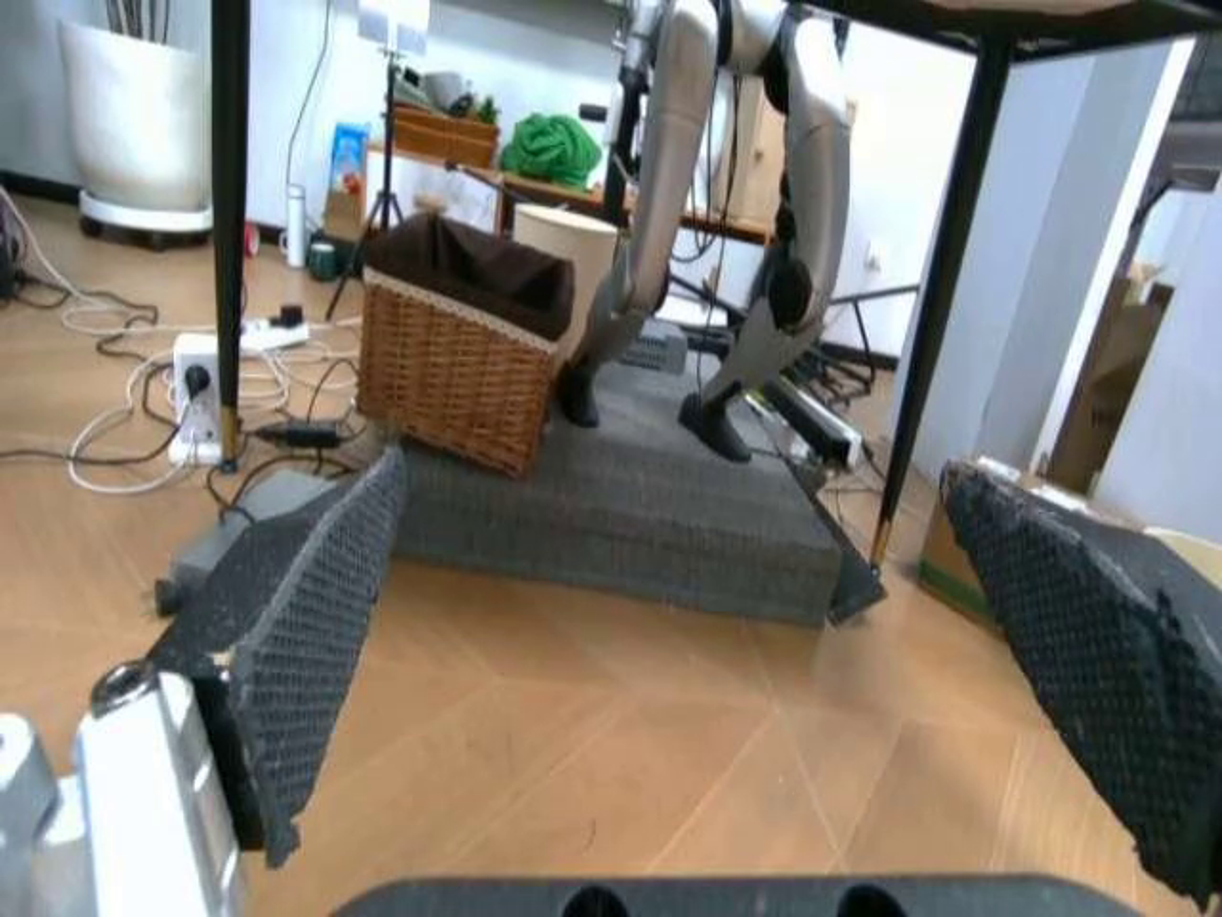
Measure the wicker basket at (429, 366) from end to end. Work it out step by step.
Physical span ≈ 29.7 cm
Edges: (361, 340), (544, 411)
Apparent span = √((544 - 361)² + (411 - 340)²) = 196 px
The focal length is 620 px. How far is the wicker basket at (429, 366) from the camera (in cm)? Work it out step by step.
Depth = focal length × physical span / apparent span = 620 × 29.7 / 196 = 93.9 cm
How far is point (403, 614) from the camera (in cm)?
89.4
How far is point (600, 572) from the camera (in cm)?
102.0
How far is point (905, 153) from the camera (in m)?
2.652
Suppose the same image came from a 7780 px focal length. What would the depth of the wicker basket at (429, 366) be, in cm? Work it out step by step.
Depth = focal length × physical span / apparent span = 7780 × 29.7 / 196 = 1178.9 cm
